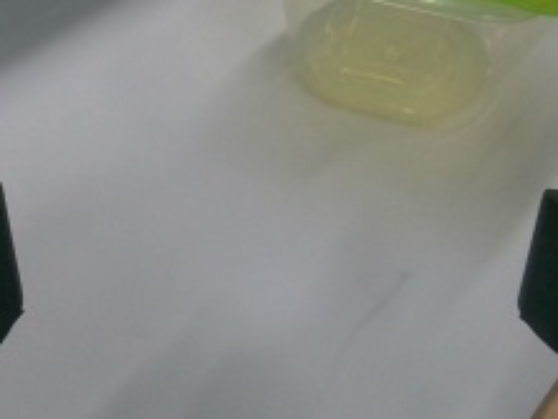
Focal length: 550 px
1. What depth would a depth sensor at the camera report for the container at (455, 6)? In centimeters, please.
Approximately 13.3 cm.
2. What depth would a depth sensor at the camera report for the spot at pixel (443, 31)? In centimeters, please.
Approximately 21.6 cm.
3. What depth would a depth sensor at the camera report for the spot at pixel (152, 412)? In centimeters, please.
Approximately 12.8 cm.
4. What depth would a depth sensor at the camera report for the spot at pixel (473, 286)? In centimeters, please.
Approximately 15.5 cm.
